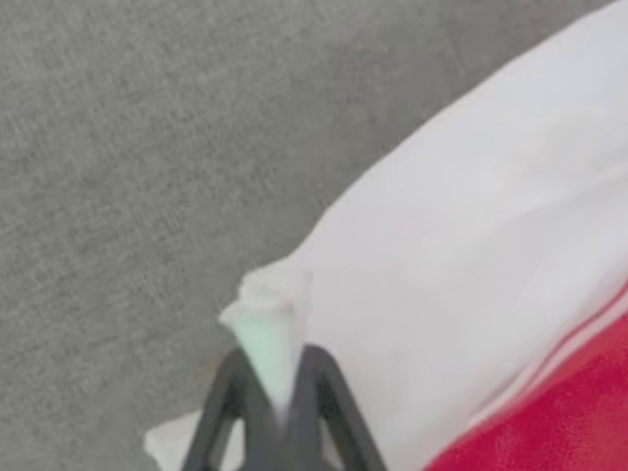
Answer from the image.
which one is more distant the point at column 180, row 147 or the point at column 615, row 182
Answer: The point at column 180, row 147 is further.
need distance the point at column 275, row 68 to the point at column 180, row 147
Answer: Around 3.4 centimetres.
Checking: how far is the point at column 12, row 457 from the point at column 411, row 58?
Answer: It's about 15.2 centimetres.
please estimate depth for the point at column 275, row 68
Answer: 21.5 centimetres from the camera.
